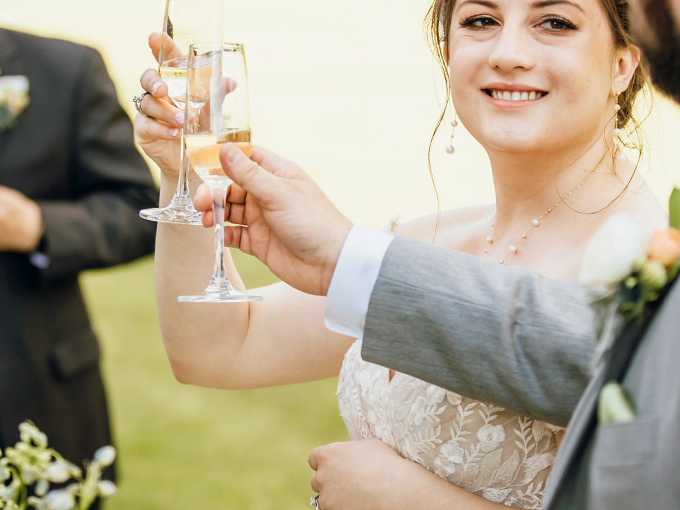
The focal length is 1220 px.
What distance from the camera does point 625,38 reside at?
7.39ft

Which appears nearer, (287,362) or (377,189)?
(287,362)

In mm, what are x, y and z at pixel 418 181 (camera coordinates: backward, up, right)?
(-12749, 763, 823)

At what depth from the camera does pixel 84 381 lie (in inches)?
151

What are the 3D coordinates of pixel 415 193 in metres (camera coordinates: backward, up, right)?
(-12.17, 0.61, 0.75)

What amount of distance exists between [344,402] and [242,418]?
4.80 m

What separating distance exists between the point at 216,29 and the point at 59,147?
1975 mm

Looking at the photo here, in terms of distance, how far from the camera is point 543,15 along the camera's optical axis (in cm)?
217

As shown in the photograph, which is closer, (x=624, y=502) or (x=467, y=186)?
(x=624, y=502)

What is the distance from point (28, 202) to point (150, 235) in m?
0.48

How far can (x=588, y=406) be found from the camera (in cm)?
139

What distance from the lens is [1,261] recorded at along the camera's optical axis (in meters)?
3.66

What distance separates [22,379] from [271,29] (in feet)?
77.7

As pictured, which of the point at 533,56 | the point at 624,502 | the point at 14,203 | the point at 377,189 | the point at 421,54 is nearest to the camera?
the point at 624,502

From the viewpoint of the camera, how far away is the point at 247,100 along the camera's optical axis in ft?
6.28

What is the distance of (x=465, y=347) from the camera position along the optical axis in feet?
5.59

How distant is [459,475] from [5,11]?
26647mm

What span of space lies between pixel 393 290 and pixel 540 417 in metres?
0.29

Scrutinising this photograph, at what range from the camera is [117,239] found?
12.3 feet

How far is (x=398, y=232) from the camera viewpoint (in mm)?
2627

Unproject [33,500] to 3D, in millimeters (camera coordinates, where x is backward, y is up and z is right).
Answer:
(-1483, -294, -367)

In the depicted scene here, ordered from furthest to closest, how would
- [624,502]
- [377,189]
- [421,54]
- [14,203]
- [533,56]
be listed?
[421,54], [377,189], [14,203], [533,56], [624,502]

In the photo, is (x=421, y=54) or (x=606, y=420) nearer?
(x=606, y=420)
